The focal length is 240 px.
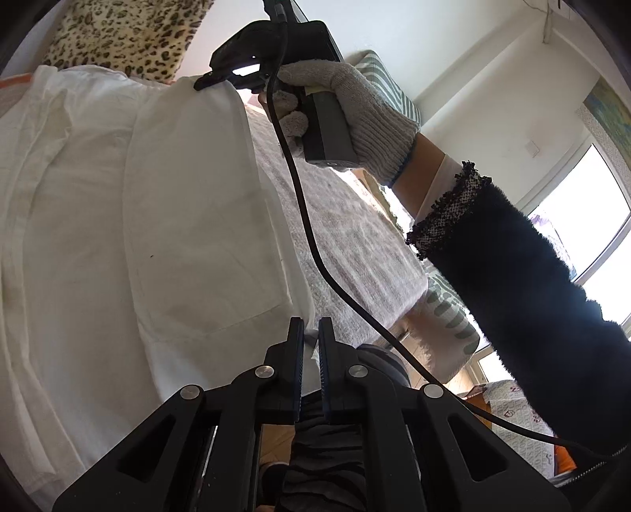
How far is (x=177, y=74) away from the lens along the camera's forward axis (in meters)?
0.448

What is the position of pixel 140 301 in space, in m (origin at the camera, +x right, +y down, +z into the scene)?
(-0.121, 0.028, 0.138)

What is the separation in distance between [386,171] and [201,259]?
0.169 meters

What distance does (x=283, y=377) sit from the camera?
0.076 metres

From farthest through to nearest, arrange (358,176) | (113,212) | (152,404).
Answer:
(358,176), (113,212), (152,404)

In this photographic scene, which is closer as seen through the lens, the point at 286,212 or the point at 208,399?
the point at 208,399

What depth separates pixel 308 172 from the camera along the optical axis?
0.478m

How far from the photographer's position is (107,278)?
0.127 m

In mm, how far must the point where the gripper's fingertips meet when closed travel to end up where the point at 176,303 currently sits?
102

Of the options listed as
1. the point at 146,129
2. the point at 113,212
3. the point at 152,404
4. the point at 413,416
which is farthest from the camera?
the point at 146,129

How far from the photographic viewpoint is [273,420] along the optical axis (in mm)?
63

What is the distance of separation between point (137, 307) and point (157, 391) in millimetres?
59

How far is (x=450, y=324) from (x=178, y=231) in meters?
0.650

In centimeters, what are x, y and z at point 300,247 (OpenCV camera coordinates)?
(-1.4, -1.8, 30.2)

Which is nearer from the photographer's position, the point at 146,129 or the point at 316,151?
the point at 316,151

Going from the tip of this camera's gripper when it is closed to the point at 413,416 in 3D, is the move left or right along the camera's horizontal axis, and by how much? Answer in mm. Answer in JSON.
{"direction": "right", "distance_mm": 32}

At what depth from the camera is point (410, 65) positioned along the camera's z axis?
2.558 feet

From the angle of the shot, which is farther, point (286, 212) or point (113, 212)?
point (286, 212)

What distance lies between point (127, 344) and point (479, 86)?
5.724 ft

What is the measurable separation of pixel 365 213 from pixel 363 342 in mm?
351

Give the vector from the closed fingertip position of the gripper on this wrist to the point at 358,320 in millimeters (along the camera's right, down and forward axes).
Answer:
(59, 40, 164)

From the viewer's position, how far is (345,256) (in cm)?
36.3

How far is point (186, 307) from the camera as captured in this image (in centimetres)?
15.8

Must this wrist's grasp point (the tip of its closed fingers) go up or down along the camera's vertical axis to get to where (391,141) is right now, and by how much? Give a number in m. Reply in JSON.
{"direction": "up", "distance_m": 0.130}

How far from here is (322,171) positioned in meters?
0.547

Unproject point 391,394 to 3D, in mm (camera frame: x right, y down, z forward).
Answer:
(25, 41, 64)

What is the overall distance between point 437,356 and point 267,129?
29.60 inches
